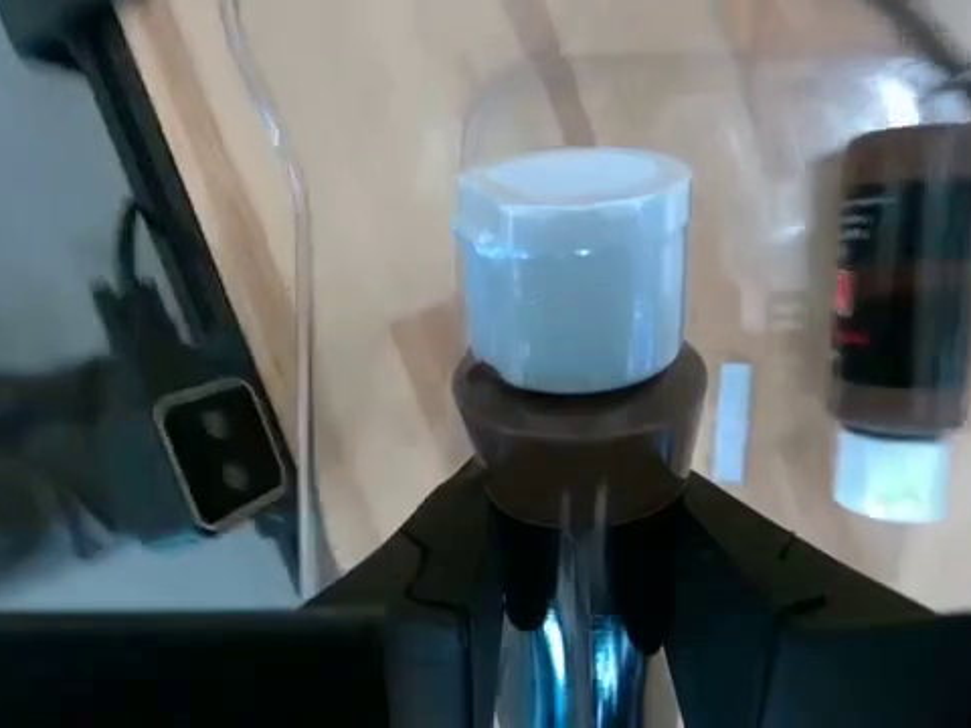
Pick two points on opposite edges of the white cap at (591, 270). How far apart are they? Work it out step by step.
Actual size ≈ 2.7 cm
Endpoints: (462, 270), (684, 270)
Size in the image = 684 - 462 = 222 px
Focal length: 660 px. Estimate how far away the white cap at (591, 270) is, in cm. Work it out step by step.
Depth = focal length × actual size / size in the image = 660 × 2.7 / 222 = 8.0 cm
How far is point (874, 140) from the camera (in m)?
0.161
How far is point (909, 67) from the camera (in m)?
0.178
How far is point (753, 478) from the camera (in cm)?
20.8
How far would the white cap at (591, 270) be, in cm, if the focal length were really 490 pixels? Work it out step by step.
Depth = focal length × actual size / size in the image = 490 × 2.7 / 222 = 6.0 cm
